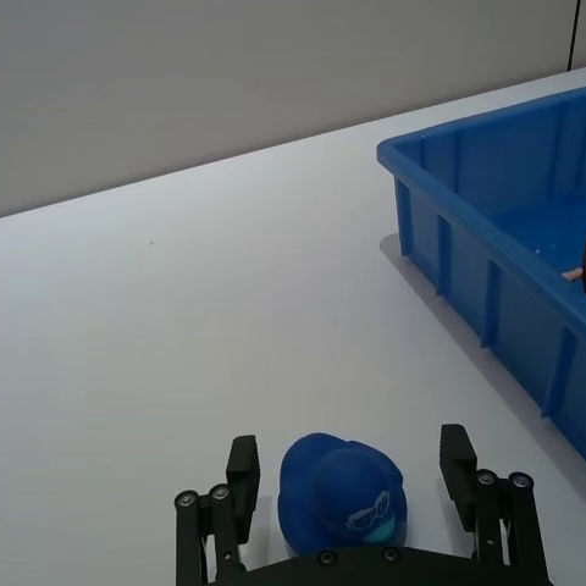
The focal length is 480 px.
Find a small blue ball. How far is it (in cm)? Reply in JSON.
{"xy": [341, 491], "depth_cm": 13.8}
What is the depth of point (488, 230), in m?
0.186
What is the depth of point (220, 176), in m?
0.421
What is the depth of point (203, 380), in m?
0.223
